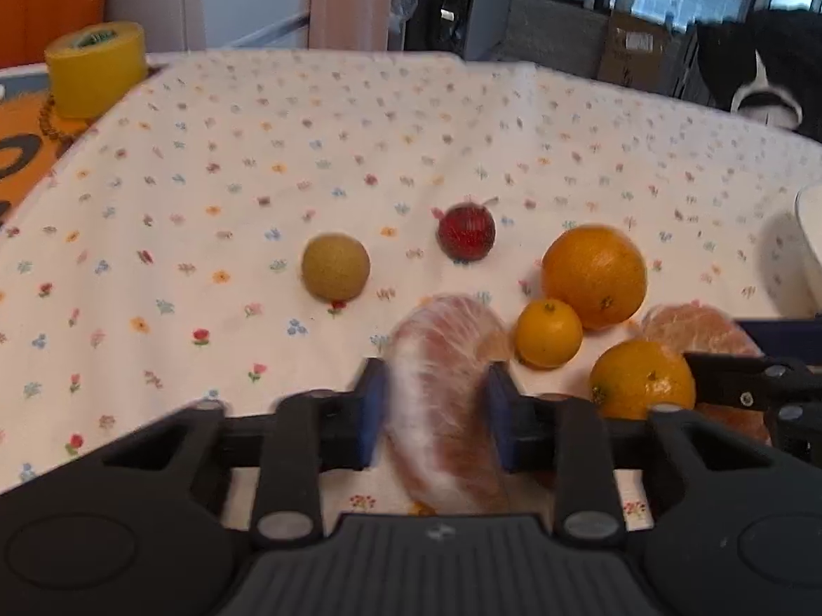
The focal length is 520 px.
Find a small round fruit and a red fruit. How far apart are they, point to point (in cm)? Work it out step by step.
Small round fruit: at (337, 263), depth ≈ 19.6 cm
Red fruit: at (465, 232), depth ≈ 22.8 cm
Offset across the image ≈ 5.2 cm
Depth offset = 22.8 - 19.6 = 3.2 cm
Distance = √(offset across the image² + depth offset²) = √(5.2² + 3.2²) = 6.1 cm
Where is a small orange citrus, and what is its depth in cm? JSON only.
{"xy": [593, 270], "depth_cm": 19.1}
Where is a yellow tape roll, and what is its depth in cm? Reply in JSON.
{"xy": [95, 64], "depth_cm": 28.8}
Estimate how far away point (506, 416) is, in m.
0.109
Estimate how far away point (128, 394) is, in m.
0.142
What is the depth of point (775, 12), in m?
0.973
